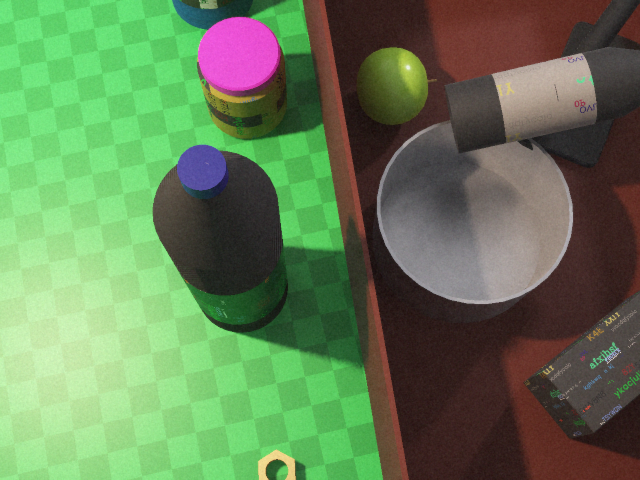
Which has more distance from the camera: the bottle located at (224, 236) or the jar located at (243, 77)?
A) the bottle
B) the jar
B
Taking depth into account, what's the distance between the jar located at (243, 77) and point (366, 216)?
A) 10.7 cm
B) 31.1 cm
C) 18.2 cm
D) 53.0 cm
C
distance camera the pot located at (476, 215)
A) 263.3 cm
B) 83.4 cm
C) 148.2 cm
D) 467.9 cm
B
how far away is point (366, 216) from the camera in this shot
A) 83.7 cm
B) 175.2 cm
C) 367.0 cm
D) 768.5 cm
A
How do point (289, 123) and point (557, 407) compare, which is closer to the camera?
A) point (289, 123)
B) point (557, 407)
B
Depth of point (71, 380) from the viewer?
A) 79.1 cm
B) 141.0 cm
C) 251.2 cm
D) 44.4 cm
A
Is point (309, 11) less than 30 cm out from the lens?
A) Yes
B) No
B
What's the distance to point (419, 459) from the camera position?
A) 38.8 cm
B) 77.1 cm
C) 54.7 cm
D) 108.6 cm
B
